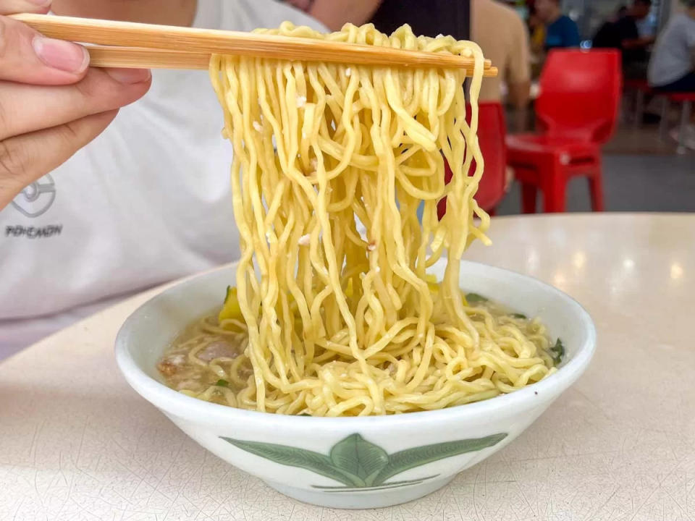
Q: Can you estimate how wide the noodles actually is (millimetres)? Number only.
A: 106
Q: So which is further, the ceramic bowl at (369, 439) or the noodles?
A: noodles
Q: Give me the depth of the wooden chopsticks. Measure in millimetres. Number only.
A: 345
